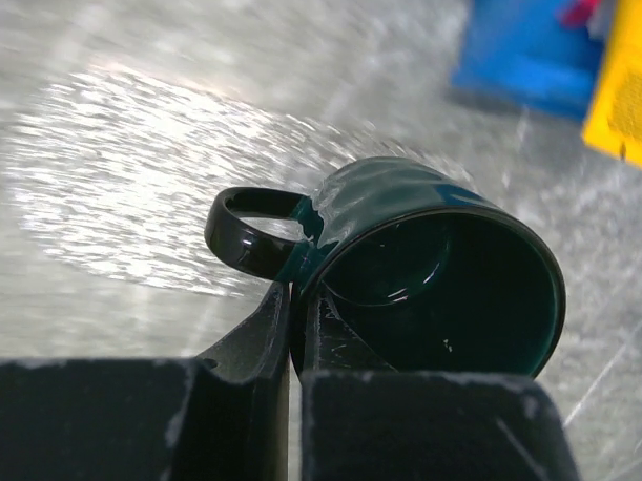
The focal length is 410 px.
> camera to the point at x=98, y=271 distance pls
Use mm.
246 millimeters
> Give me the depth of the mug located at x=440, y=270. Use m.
0.199 meters
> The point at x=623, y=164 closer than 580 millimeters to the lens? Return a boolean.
true
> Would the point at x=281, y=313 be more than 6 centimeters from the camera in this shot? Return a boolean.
true
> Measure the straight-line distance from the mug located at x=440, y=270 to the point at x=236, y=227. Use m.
0.112 meters
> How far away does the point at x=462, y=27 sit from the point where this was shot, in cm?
24.9 centimeters
